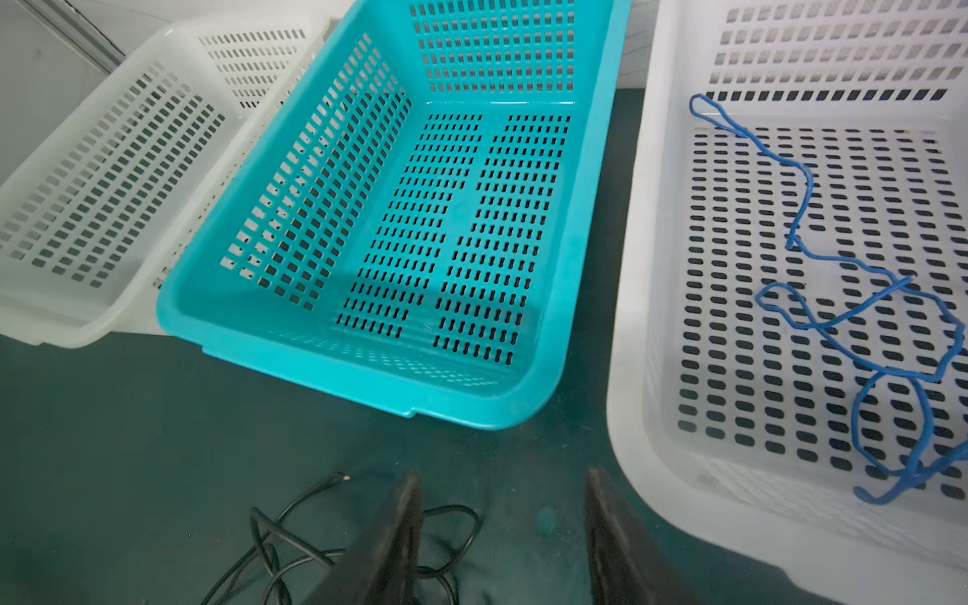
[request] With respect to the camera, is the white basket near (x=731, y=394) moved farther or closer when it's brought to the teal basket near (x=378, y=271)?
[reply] farther
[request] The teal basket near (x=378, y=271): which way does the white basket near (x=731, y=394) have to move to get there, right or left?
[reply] left
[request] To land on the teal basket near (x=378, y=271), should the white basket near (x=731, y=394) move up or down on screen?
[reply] up
